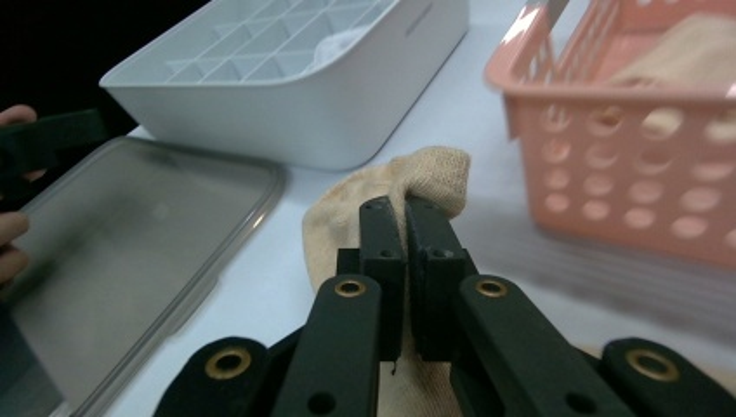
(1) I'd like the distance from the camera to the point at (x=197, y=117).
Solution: It's 30.1 cm away.
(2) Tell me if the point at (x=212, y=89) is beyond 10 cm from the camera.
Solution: yes
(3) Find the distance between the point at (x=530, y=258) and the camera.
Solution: Roughly 17.5 cm.
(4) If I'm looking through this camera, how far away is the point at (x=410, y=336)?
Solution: I'd say 9.0 cm.
